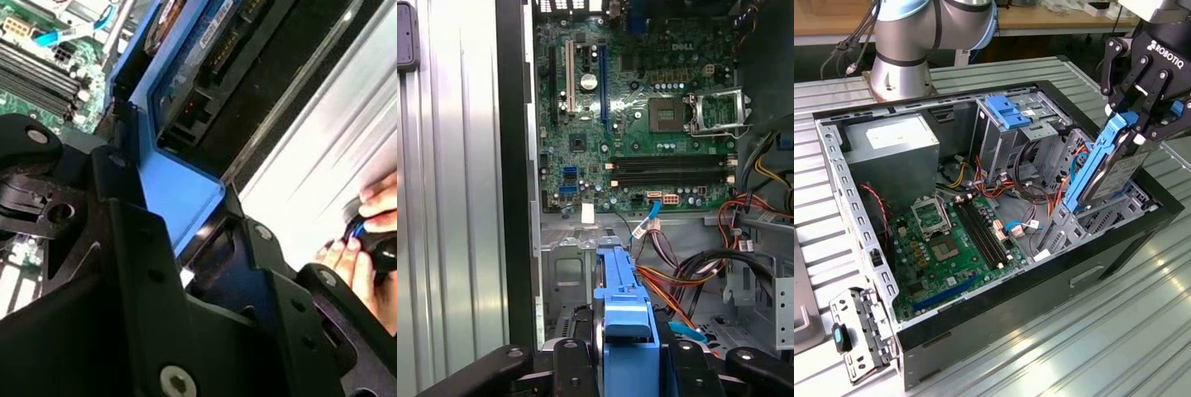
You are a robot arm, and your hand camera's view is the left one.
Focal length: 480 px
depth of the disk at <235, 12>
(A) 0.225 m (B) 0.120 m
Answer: B
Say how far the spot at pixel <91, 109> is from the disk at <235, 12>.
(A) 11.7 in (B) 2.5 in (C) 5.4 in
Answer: A
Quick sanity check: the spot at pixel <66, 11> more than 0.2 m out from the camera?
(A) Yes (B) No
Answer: A
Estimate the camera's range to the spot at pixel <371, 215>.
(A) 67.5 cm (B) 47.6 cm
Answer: B
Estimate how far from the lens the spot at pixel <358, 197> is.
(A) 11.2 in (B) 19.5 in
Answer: B
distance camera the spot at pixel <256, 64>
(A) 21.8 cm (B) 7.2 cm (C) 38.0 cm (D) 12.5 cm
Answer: D
